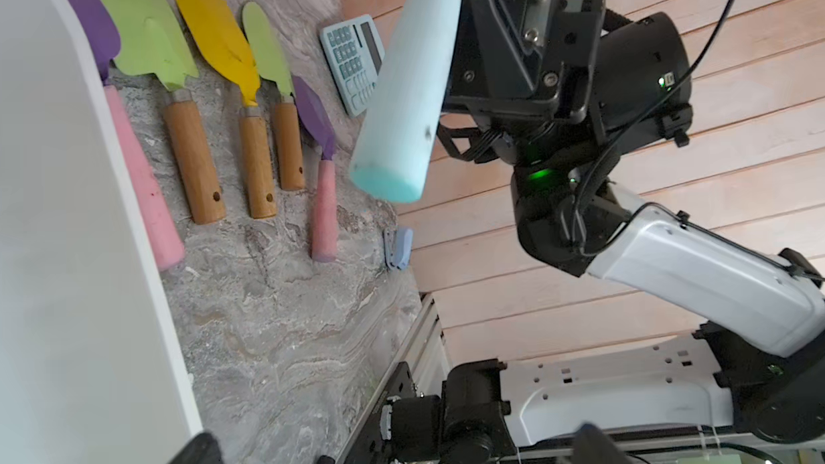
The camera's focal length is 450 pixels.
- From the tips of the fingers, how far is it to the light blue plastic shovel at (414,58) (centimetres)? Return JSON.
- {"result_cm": 11.0}
